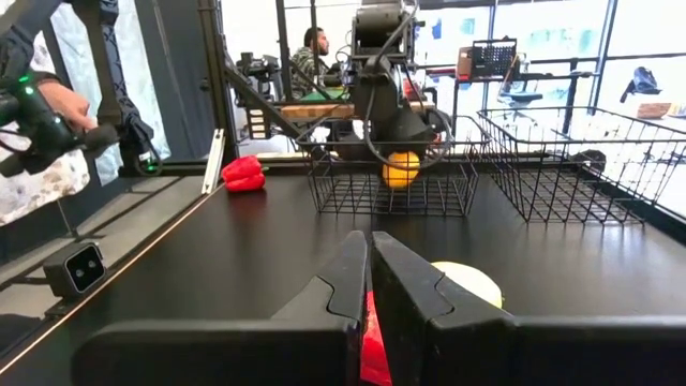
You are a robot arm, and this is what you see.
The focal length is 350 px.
Looking at the red pepper at column 241, row 173 and the smooth orange-yellow oval fruit at column 399, row 177, what sits nearer the lens is the smooth orange-yellow oval fruit.
The physical width of the red pepper at column 241, row 173 comes out to 3 inches.
